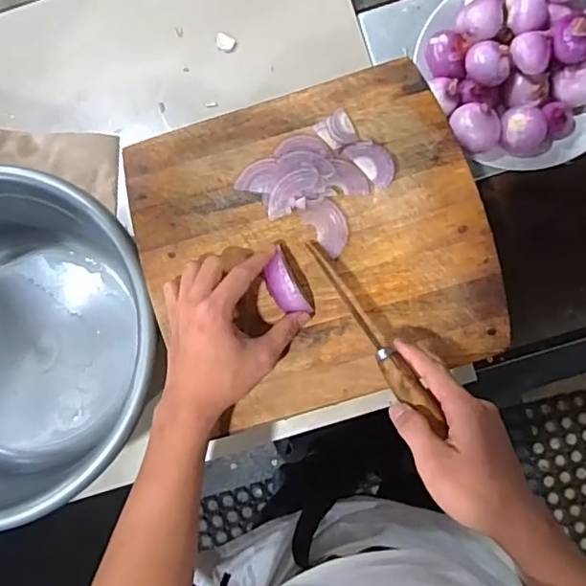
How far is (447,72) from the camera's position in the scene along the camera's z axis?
0.611m

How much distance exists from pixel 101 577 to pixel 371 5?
0.665 meters

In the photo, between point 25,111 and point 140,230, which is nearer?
point 140,230

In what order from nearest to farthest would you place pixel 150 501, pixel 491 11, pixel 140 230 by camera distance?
pixel 150 501, pixel 140 230, pixel 491 11

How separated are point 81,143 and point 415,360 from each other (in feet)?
1.567

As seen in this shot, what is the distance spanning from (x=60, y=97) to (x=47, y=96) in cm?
1.8

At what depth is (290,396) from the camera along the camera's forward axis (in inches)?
19.72

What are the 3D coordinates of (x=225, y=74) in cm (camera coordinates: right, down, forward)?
(-8.1, -26.4, 68.3)

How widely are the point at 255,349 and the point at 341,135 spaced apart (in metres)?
0.212

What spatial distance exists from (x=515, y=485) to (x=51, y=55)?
2.310 feet

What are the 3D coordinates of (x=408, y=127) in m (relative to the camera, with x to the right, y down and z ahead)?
(0.104, -0.149, 0.511)

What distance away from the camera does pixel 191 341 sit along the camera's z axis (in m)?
0.448

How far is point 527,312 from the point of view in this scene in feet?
2.127

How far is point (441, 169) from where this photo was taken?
19.95 inches

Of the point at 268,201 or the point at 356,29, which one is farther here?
the point at 356,29

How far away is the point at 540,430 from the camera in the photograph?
1.431m

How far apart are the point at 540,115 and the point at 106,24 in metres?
0.520

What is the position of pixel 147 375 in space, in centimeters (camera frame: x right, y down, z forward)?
(-13.4, 7.7, 52.4)

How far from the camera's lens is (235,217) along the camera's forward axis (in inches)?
20.40

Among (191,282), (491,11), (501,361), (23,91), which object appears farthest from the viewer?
(23,91)

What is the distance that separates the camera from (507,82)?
605mm

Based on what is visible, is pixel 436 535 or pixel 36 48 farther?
pixel 36 48

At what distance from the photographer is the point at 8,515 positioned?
1.641 feet
